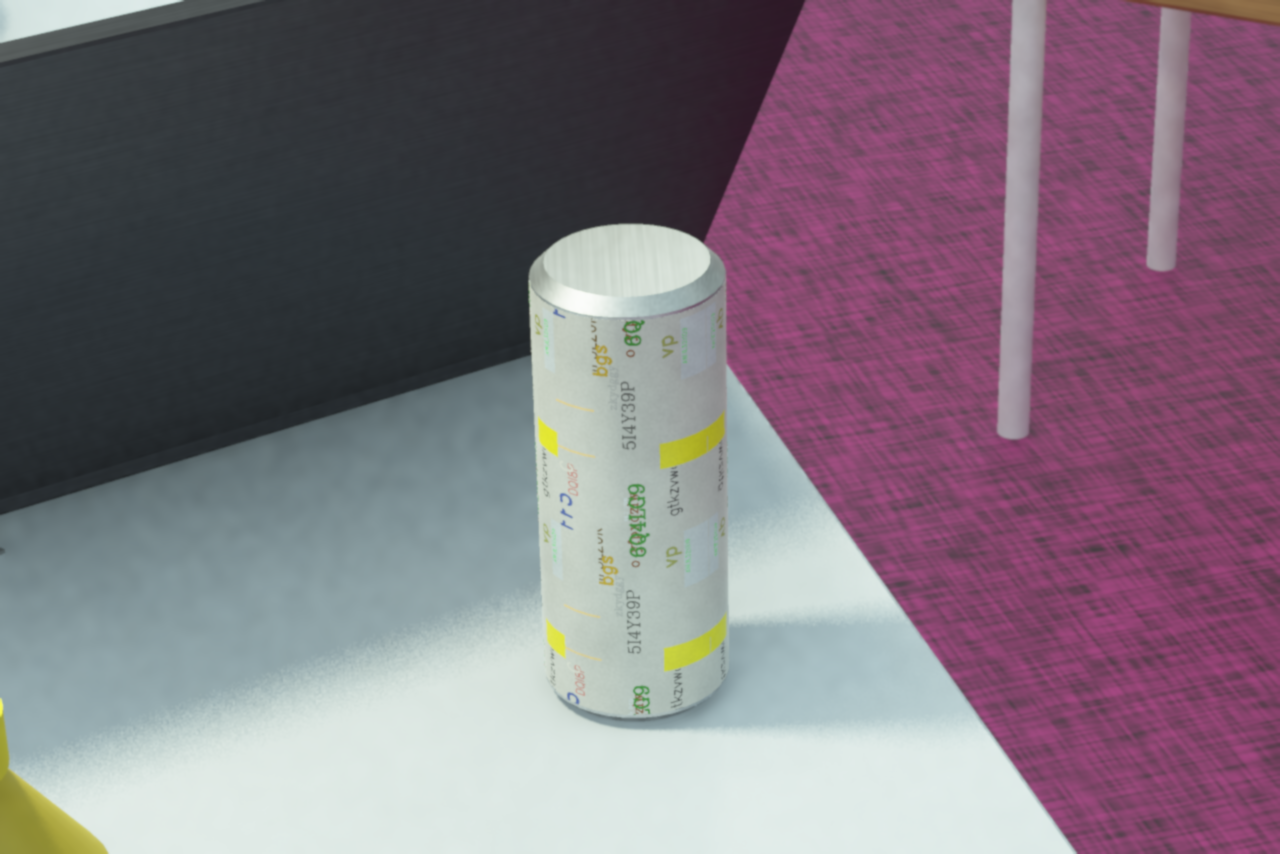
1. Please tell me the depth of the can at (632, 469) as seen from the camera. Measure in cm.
88.8 cm
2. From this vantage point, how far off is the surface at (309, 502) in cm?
104.5 cm
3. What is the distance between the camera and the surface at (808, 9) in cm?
386.3 cm
